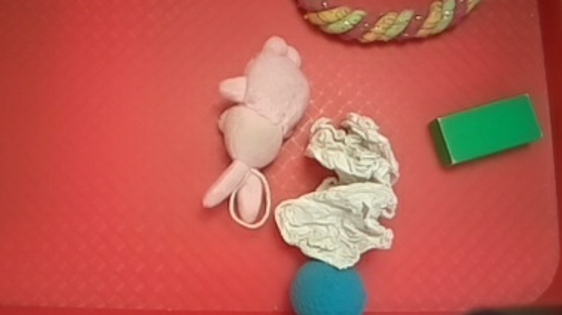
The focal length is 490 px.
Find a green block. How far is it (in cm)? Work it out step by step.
Position in the image: (488, 130)
Edges: (479, 107), (493, 153)
Apparent size = sqrt((493 - 479)^2 + (153 - 107)^2) = 48 px
Real size: about 3.0 cm
Depth = focal length * real size / apparent size = 490 * 3.0 / 48 = 30.6 cm
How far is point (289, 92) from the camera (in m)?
0.290
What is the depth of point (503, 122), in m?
0.303
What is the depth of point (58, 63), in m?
0.317
